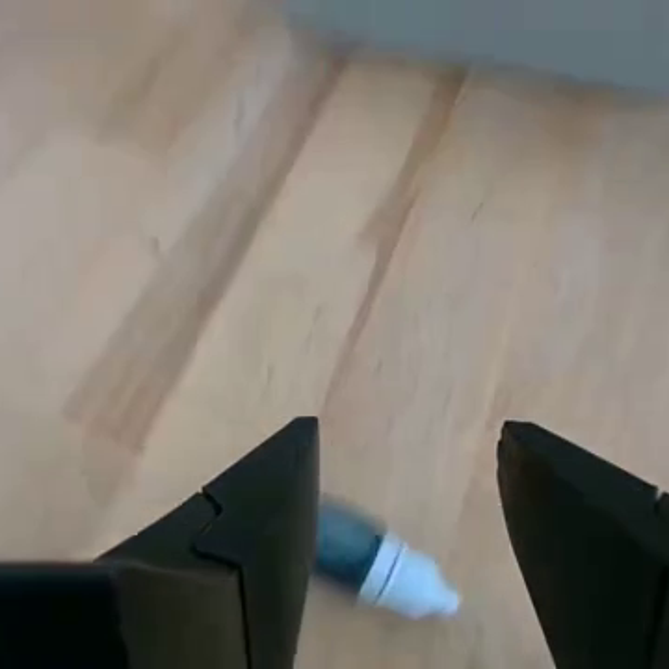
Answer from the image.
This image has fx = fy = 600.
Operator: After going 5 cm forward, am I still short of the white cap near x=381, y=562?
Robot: no
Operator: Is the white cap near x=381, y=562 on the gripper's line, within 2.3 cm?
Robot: no
